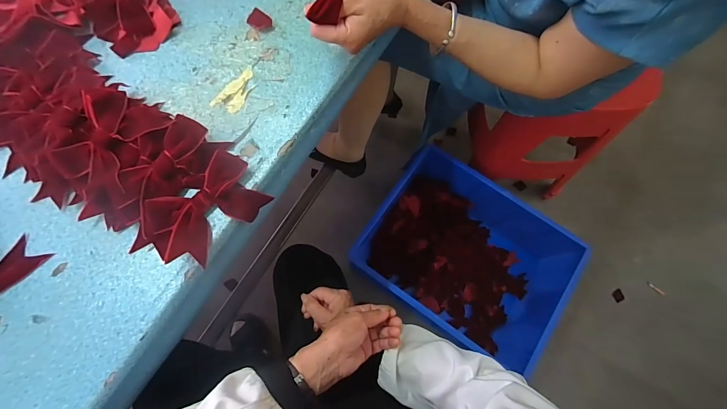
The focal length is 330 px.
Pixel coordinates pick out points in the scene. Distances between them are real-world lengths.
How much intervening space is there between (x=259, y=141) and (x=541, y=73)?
37.6 cm

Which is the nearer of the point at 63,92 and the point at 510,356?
the point at 63,92

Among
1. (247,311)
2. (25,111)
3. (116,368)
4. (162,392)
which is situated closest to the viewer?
(116,368)

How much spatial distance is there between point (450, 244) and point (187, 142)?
82.9cm

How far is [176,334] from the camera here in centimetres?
41.9

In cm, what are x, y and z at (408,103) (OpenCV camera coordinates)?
(16.3, -36.4, 119.8)

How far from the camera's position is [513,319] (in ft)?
3.332

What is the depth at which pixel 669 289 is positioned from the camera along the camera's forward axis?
106.9 cm

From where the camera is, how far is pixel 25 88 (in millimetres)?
415

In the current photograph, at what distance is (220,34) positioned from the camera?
0.463 metres

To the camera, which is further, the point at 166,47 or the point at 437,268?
the point at 437,268

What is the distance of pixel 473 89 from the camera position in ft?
2.056

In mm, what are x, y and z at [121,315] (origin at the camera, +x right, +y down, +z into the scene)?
(-258, 118, 355)

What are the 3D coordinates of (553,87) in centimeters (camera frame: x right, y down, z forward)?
(25.2, -15.5, 44.2)

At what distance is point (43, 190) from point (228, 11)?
1.073 feet

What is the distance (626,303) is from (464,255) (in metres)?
0.527

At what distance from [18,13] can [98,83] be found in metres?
0.142

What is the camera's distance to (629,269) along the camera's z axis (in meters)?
1.085

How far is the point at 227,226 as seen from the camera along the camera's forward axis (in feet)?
1.277

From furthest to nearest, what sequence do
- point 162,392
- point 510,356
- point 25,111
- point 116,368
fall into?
1. point 510,356
2. point 162,392
3. point 25,111
4. point 116,368

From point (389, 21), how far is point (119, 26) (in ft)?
1.193

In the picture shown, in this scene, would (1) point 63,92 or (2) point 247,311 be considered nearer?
(1) point 63,92

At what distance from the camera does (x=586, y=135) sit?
84.1cm
